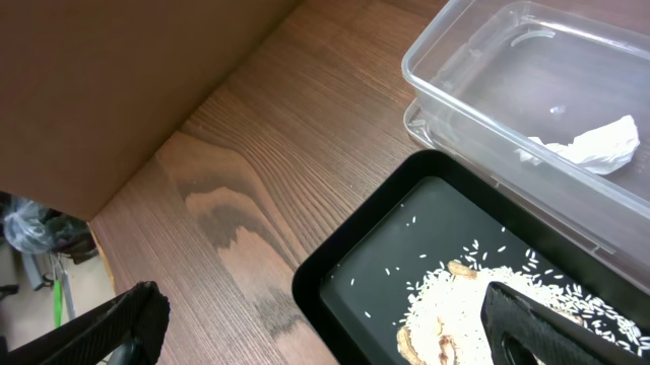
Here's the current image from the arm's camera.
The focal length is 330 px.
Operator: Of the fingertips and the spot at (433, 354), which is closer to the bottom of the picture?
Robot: the spot at (433, 354)
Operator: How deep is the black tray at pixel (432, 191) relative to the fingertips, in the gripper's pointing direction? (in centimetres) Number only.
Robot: 21.5
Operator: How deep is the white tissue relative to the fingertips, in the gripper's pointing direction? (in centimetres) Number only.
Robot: 16.6
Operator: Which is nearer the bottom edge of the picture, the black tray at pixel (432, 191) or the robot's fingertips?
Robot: the robot's fingertips
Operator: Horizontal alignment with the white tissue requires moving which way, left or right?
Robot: right
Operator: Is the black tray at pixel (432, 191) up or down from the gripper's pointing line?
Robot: down
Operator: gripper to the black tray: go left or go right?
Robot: right
